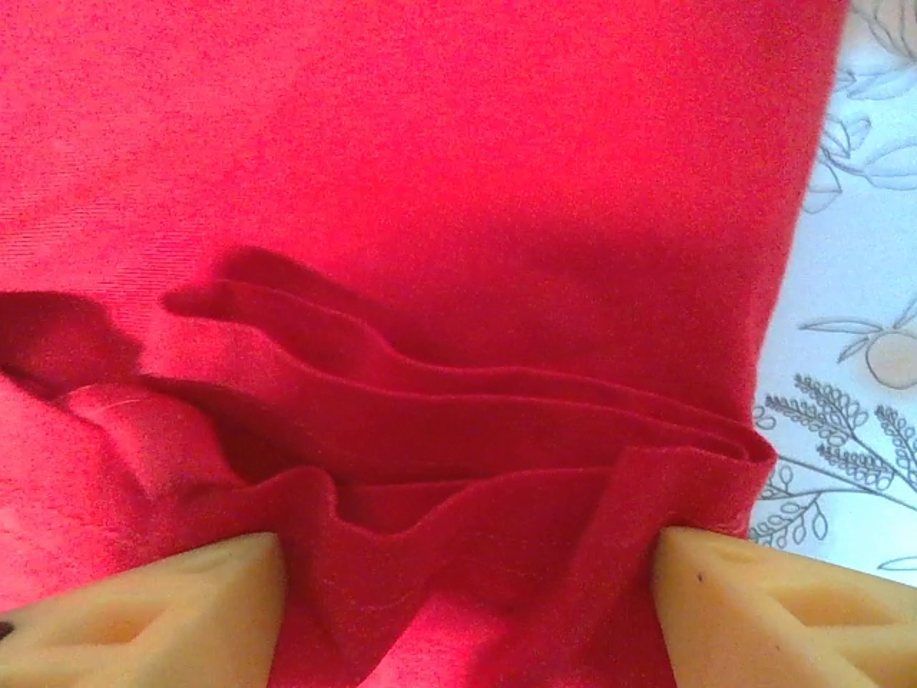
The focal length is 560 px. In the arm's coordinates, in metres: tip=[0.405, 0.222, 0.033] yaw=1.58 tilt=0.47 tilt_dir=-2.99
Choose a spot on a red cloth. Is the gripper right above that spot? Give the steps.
Red cloth: at (396, 285)
Where the gripper would land: (469, 556)
Gap right in the picture ≈ -0.013 m
Gap up in the picture ≈ 0.046 m
Picture right, in the arm's axes = (cos(yaw), sin(yaw)) = (cos(1.58), sin(1.58)) = (-0.009, 1.000)
Picture up, in the arm's axes = (-sin(yaw), cos(yaw)) = (-1.000, -0.009)
Move = gap right × picture right + gap up × picture up = -0.013 × (-0.009, 1.000) + 0.046 × (-1.000, -0.009) = (-0.046, -0.013) m
New position = tip + move = (0.405, 0.222) + (-0.046, -0.013) = (0.359, 0.209) m
Distance to move = √((-0.046)² + (-0.013)²) = 0.048 m
Lined up (within 0.02 m)? 0.048 ≥ 0.02, so no
